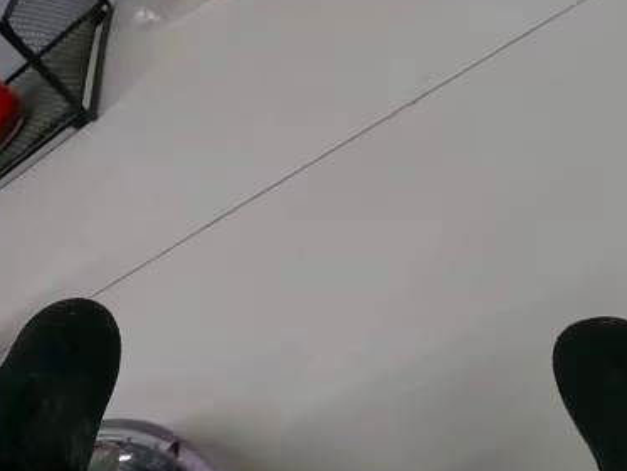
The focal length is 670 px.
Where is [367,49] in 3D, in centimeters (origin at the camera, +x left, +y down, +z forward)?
(-2.0, -7.1, 26.7)

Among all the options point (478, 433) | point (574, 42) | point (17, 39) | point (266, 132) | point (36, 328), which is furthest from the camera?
point (17, 39)

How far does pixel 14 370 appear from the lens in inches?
3.06

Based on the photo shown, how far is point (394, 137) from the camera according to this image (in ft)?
0.725

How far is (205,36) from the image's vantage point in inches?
14.74

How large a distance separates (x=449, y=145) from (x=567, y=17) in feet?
0.178

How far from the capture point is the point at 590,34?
0.665ft

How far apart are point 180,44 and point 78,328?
326 mm

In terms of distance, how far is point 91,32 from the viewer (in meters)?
0.498

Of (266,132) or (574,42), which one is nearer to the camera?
(574,42)

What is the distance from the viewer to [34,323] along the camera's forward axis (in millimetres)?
91

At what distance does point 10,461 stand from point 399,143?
0.565 ft

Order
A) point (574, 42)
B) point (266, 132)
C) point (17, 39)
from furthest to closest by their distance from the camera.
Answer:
1. point (17, 39)
2. point (266, 132)
3. point (574, 42)

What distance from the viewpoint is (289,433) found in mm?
157

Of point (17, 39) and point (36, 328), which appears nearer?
point (36, 328)

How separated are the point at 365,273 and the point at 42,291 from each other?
0.165m

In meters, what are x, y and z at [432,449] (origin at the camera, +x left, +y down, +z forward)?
(-0.024, 0.044, 0.134)

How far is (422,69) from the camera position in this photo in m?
0.237

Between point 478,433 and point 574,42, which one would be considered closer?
point 478,433

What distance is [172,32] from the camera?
16.19 inches

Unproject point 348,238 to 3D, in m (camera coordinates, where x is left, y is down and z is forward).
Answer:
(-0.010, 0.001, 0.200)

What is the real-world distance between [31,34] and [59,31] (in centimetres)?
7.5
